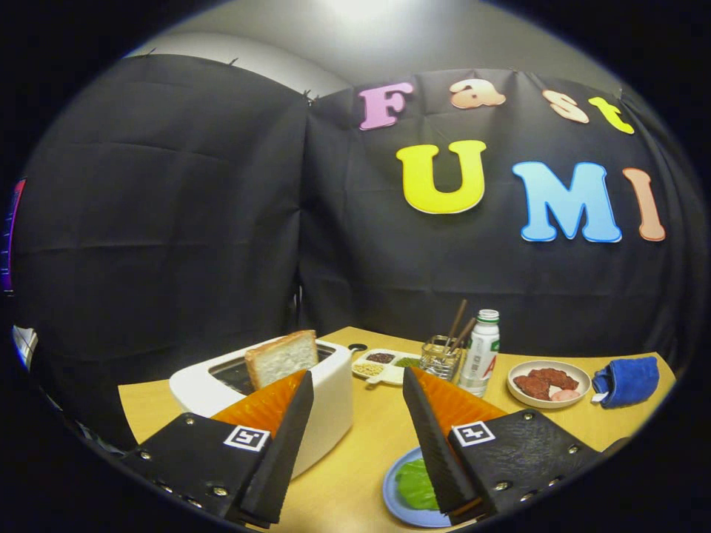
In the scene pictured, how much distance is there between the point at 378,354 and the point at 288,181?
0.890 metres

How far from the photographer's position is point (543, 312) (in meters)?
0.550

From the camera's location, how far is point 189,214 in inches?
26.03

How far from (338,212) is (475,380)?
842 millimetres

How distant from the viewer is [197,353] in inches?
26.72

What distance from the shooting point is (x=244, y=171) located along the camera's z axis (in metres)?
0.815

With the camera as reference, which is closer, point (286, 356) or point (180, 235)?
point (286, 356)

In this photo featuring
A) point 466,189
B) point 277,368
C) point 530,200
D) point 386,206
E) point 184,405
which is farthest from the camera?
point 386,206

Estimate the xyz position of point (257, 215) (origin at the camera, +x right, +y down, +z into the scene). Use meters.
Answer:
(-0.389, -0.238, 0.892)

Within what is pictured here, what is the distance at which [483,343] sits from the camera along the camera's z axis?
357 millimetres

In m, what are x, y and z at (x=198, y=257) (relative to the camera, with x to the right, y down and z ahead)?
(-0.534, -0.039, 0.701)

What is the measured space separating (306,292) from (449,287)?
63.5 centimetres

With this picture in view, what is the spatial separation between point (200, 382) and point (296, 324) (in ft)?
3.186

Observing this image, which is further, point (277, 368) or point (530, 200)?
point (530, 200)

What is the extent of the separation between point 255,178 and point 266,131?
28.1 centimetres

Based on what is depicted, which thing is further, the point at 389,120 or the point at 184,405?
the point at 389,120

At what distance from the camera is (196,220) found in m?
0.685

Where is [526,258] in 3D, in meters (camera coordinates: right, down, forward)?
(0.505, -0.033, 0.592)

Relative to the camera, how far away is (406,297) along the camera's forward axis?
811 mm

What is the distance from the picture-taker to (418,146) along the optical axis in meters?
0.799

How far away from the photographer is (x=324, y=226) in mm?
1015

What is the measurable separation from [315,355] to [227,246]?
0.705m

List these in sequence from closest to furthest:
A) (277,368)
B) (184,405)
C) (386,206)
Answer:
(184,405), (277,368), (386,206)
